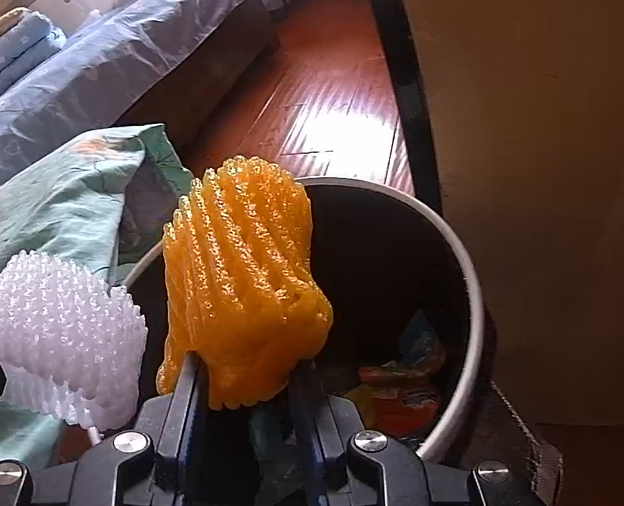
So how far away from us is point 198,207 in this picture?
around 127 mm

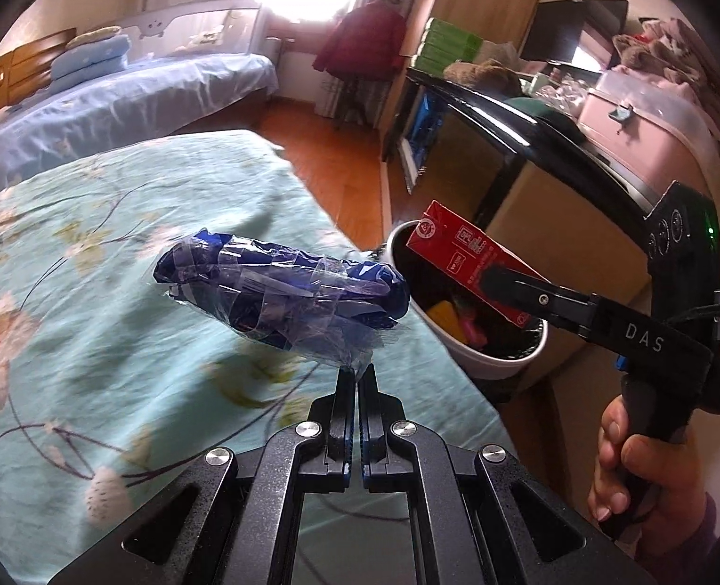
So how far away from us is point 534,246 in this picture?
around 397 mm

